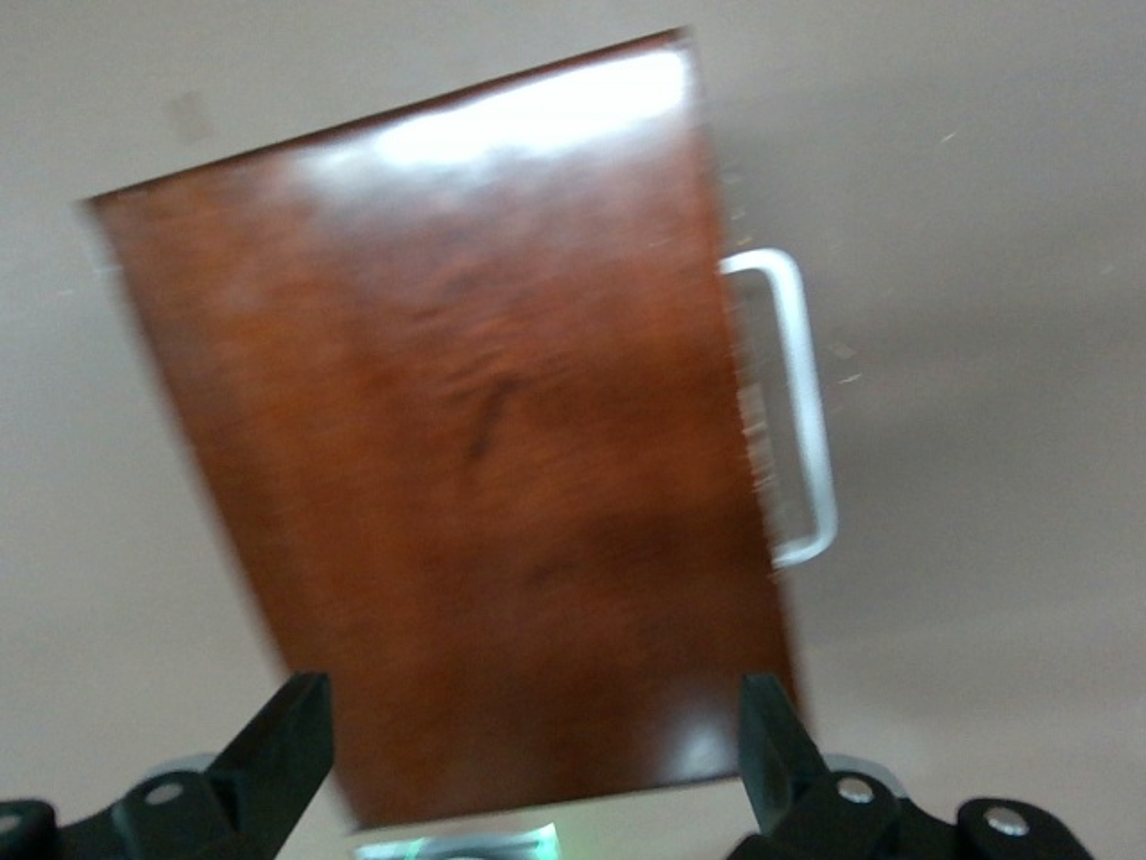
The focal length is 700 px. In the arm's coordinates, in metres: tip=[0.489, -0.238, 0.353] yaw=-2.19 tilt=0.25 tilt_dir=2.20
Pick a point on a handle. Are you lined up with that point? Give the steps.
Handle: pixel (797, 404)
Spot straight below the gripper: (582, 465)
Offset right in the picture ≈ 0.141 m
Offset up in the picture ≈ -0.030 m (as if seen from straight overhead; perspective puts the point's pixel above the landing spot)
Picture right, in the arm's axes = (cos(yaw), sin(yaw)) = (cos(-2.19), sin(-2.19)) = (-0.580, -0.814)
Picture up, in the arm's axes = (-sin(yaw), cos(yaw)) = (0.814, -0.580)
Move = offset right × picture right + offset up × picture up = 0.141 × (-0.580, -0.814) + (-0.030) × (0.814, -0.580) = (-0.106, -0.097) m
Goal = tip + move = (0.489, -0.238) + (-0.106, -0.097) = (0.383, -0.335) m
Length of the move = √((-0.106)² + (-0.097)²) = 0.144 m
Lined up (within 0.02 m)? 0.144 ≥ 0.02, so no
